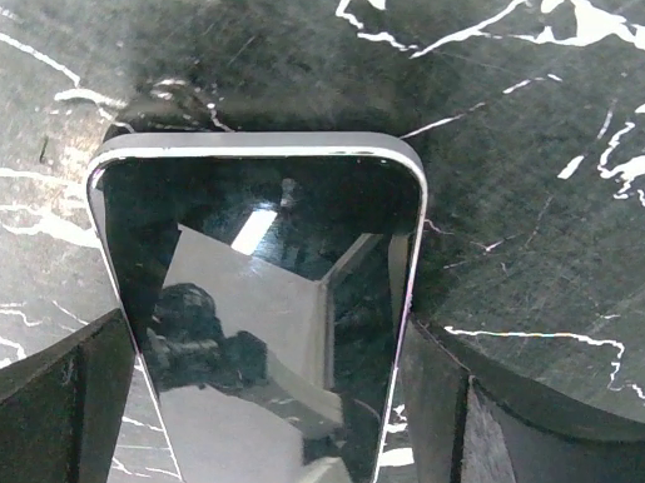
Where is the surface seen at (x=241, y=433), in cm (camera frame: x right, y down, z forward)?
(-2.5, 5.8, 16.2)

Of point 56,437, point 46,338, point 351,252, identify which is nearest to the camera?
point 56,437

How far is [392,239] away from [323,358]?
4.1 cm

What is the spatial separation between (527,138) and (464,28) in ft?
0.093

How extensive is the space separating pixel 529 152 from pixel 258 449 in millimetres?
117

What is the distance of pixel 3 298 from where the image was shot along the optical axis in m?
0.141

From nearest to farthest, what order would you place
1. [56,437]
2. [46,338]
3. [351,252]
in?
1. [56,437]
2. [351,252]
3. [46,338]

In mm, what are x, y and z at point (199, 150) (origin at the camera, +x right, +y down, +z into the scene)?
(-24, -18, 106)

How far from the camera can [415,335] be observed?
128 mm

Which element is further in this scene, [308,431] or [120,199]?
[308,431]

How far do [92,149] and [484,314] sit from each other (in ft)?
0.353

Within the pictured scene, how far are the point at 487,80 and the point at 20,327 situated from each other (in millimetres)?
136

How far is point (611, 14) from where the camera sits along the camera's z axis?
10.1 centimetres

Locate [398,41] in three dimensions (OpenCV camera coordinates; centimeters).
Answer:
(1.4, -3.7, 10.3)

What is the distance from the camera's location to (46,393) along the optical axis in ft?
0.297

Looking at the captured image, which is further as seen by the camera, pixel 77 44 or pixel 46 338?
pixel 46 338

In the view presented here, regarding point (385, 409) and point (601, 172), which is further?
point (385, 409)

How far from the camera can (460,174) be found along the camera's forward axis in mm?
121

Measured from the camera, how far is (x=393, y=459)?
198 mm

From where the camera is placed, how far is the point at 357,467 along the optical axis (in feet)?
0.570

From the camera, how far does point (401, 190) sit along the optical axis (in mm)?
111

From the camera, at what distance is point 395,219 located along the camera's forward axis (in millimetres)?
115
